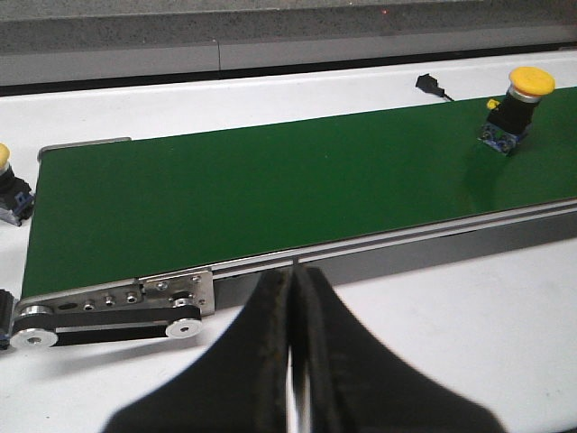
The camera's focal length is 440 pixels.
what depth is the small black sensor at x=433, y=86 at
Measure in inches. Format: JSON
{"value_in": 23.6}
Tell me how far into the scene the spot at pixel x=381, y=307 sits, measured from the camera. Measure in inches. Format: JSON
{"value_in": 15.3}
camera to the spot at pixel x=544, y=277 distance pls
Measure in inches. Format: JSON
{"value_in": 16.4}
Could you check which is nearer to the camera, the spot at pixel x=456, y=176 or the spot at pixel x=324, y=245? Format: JSON
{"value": "spot at pixel x=324, y=245"}
what is distance between the spot at pixel x=457, y=211 and the small black sensor at x=433, y=86
Measure in inches. Format: JSON
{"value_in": 11.2}
How far off is the spot at pixel x=457, y=211 from whoever took this picture (inches)? Format: JSON
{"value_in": 14.7}
